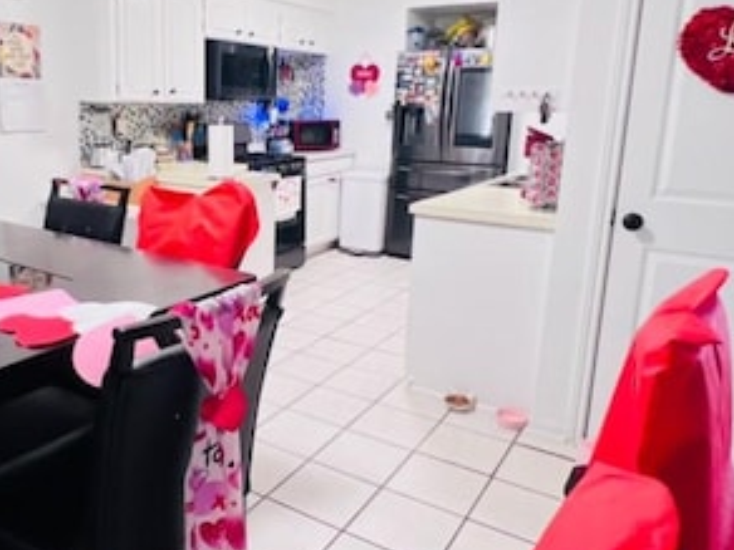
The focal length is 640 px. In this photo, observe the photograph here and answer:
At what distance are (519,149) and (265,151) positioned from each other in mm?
2040

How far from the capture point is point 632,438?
0.58 meters

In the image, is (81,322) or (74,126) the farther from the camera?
(74,126)

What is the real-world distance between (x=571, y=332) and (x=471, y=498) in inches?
31.2

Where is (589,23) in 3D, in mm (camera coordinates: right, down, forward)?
(772, -923, 2484)

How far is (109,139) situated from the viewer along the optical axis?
4185 millimetres

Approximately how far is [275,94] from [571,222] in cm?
361

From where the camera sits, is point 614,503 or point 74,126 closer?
point 614,503

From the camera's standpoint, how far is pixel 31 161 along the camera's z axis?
3607mm

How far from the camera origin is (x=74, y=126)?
3.87 m

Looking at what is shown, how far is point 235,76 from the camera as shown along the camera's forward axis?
4835 millimetres

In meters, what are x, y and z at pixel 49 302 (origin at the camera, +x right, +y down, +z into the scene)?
(-0.78, 0.07, 1.47)

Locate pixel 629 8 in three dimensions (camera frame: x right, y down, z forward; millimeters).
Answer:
(881, -941, 2412)

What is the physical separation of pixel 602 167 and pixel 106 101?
2920 millimetres

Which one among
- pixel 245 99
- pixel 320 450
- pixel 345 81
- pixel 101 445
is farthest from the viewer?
pixel 345 81

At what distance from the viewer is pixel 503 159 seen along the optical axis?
5305mm

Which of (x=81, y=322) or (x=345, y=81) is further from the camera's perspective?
(x=345, y=81)

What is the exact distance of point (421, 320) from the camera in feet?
10.0

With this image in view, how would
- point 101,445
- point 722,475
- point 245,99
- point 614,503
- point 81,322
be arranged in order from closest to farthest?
point 614,503 < point 722,475 < point 101,445 < point 81,322 < point 245,99

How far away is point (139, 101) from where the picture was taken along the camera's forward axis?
4060 millimetres

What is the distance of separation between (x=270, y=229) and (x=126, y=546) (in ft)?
11.4

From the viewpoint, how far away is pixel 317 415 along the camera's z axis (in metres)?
2.85

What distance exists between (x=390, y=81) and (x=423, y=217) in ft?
10.9
